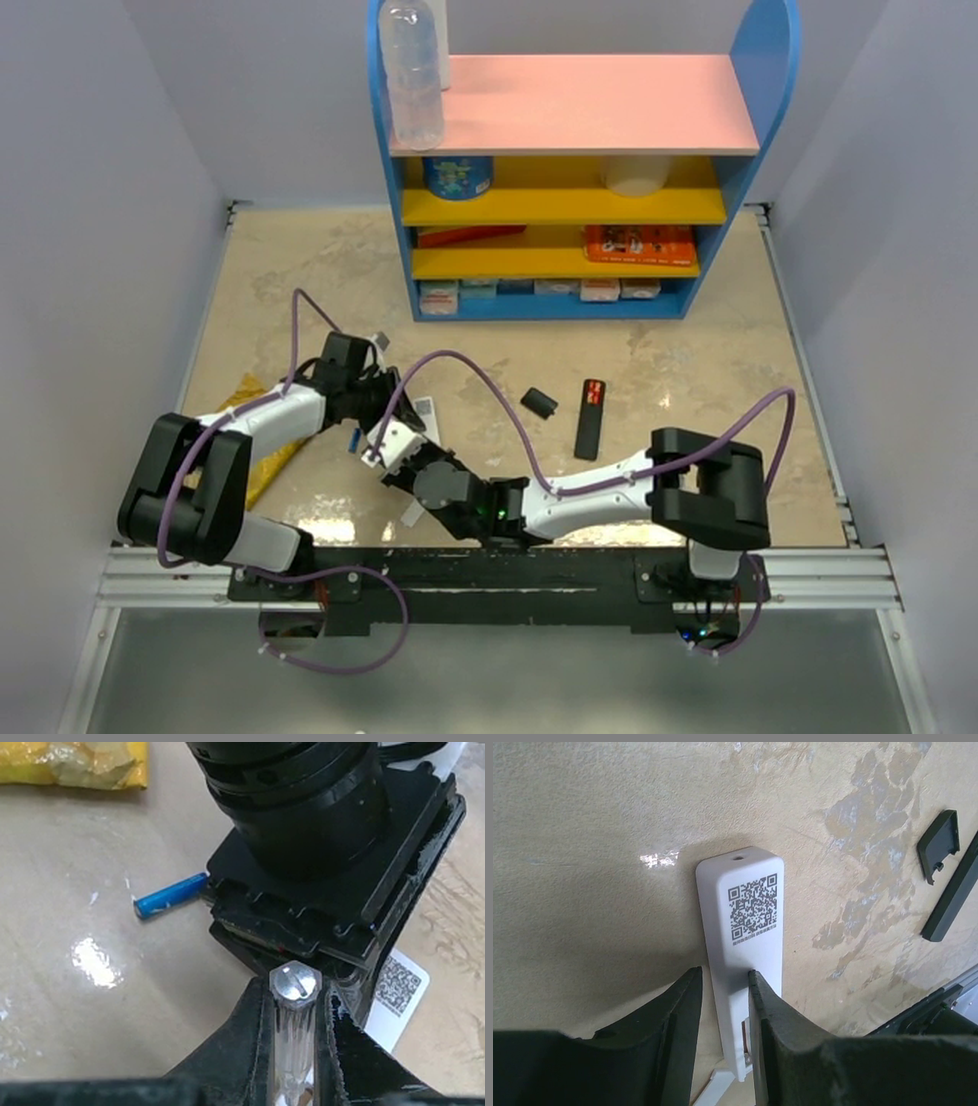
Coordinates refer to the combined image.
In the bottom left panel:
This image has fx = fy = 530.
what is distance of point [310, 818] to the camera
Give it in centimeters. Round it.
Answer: Point [310, 818] sits about 17 centimeters away.
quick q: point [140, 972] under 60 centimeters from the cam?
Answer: yes
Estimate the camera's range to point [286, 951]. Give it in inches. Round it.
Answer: Around 8 inches.
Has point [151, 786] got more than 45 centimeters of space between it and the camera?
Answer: no
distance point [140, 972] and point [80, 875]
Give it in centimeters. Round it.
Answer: I'd say 6 centimeters.
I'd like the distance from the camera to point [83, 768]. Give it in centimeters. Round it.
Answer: Depth: 30 centimeters.
